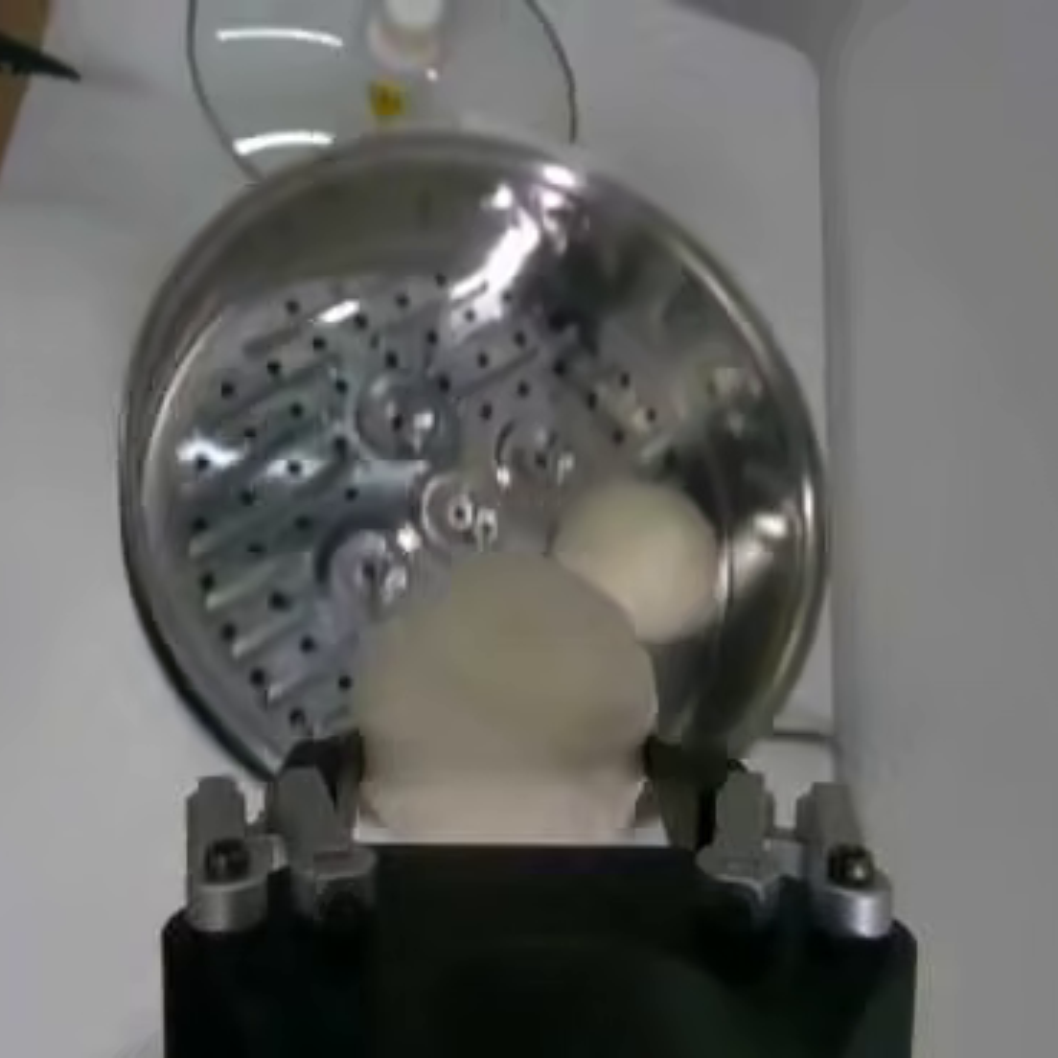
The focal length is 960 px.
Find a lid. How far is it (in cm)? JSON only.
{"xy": [320, 70], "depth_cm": 67.4}
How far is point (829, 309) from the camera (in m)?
0.754
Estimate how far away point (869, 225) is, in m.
0.738
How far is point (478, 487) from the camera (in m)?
0.447
